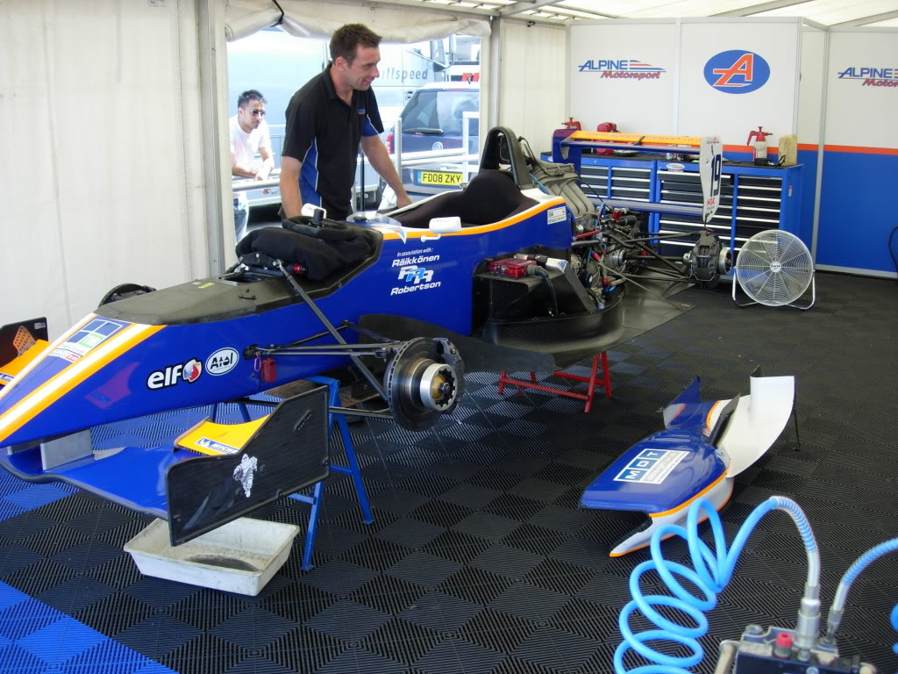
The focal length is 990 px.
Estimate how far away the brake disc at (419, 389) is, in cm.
288.6
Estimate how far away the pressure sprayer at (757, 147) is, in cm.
743.0
